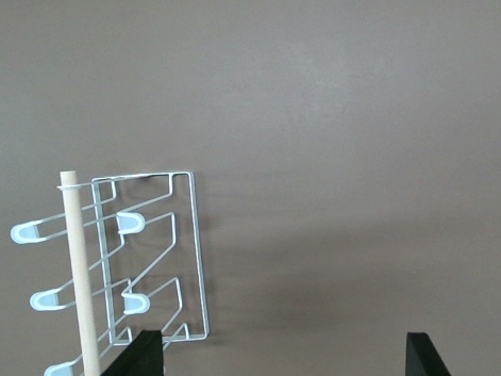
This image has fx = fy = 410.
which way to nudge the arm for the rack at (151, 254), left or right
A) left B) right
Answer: A
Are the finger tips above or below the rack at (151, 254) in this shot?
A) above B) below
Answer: B
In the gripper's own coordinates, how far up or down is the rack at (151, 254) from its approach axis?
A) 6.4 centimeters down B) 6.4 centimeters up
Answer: A
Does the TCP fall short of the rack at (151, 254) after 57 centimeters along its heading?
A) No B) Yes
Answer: A
